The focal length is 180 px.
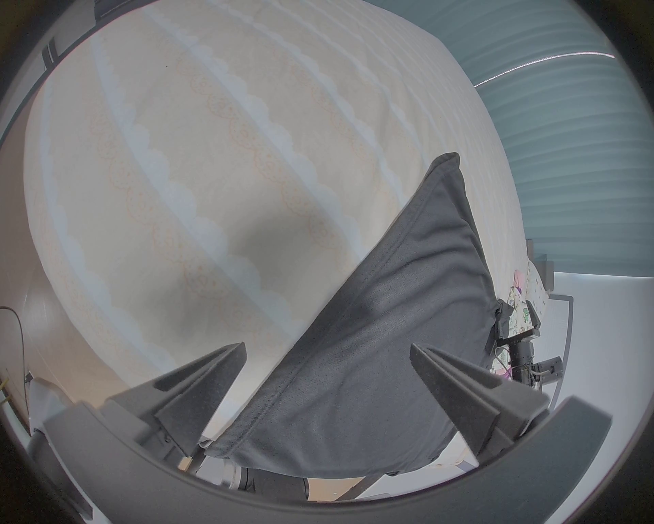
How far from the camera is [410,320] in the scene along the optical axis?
0.522 feet

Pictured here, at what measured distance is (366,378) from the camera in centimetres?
13.9

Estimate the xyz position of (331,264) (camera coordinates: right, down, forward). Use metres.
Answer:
(0.004, 0.002, 0.127)

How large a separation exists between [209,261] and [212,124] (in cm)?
8.8

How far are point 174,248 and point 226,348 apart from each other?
0.06 metres

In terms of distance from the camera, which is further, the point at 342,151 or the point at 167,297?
the point at 342,151

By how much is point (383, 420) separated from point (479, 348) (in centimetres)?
28.8

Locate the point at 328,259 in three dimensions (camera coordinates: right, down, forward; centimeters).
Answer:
(0.1, -0.2, 12.5)

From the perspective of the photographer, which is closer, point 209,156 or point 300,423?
point 209,156

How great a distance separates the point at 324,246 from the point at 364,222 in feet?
0.14

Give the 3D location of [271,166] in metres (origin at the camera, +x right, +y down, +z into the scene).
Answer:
(-0.036, -0.062, 0.104)

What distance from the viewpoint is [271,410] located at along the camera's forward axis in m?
0.10

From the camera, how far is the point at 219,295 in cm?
9.3

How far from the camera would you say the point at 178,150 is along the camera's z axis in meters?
0.08

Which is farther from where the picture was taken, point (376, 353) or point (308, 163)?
point (376, 353)

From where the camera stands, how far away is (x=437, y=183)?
0.17 m

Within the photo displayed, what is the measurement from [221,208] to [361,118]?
0.481ft

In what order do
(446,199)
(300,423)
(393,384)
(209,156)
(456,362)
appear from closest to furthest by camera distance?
(456,362) < (209,156) < (300,423) < (393,384) < (446,199)

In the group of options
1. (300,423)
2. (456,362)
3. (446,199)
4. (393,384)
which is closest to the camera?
(456,362)

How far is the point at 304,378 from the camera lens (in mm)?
113

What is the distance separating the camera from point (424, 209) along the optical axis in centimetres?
16.4

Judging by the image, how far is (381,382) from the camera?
0.15 m

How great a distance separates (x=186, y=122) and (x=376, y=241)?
6.51 inches
